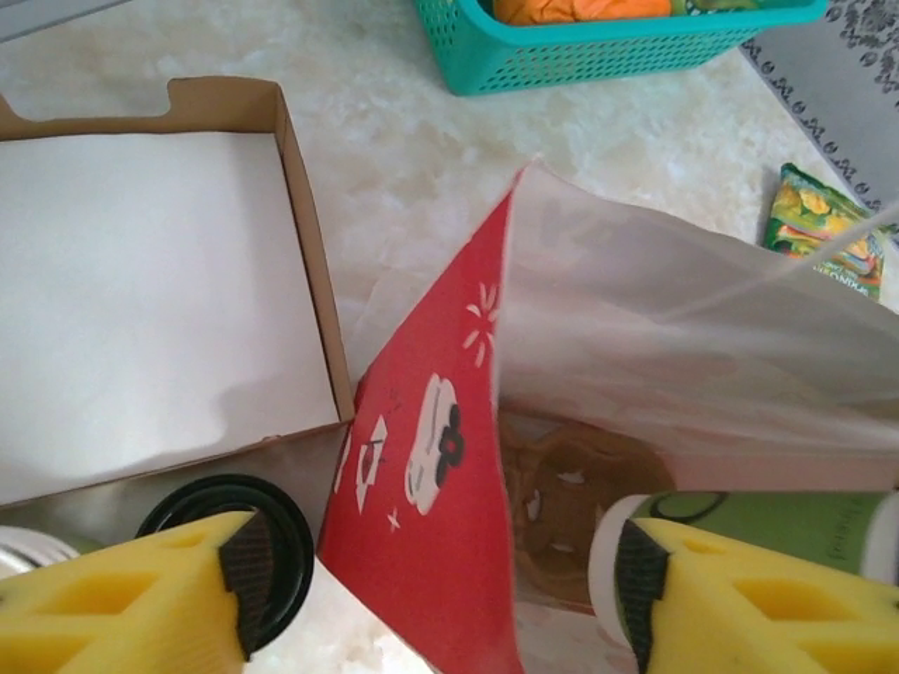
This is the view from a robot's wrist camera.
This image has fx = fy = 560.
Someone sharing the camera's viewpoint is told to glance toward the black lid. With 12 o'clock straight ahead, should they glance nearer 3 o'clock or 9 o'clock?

9 o'clock

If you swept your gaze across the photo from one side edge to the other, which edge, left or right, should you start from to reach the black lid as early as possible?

Left

